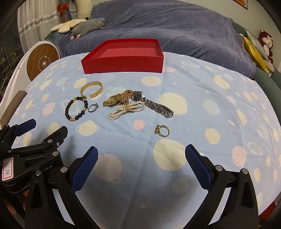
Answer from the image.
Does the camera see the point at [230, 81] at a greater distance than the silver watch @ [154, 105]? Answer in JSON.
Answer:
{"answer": true}
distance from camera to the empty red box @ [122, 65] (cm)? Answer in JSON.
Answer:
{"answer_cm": 27.3}
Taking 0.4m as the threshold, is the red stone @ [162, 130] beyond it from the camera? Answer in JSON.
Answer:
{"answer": false}
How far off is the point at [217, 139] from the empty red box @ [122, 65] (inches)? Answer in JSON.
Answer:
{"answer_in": 11.2}
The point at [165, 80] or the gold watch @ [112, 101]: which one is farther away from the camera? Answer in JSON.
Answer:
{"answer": "point at [165, 80]"}
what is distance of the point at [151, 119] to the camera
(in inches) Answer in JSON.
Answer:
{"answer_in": 7.5}
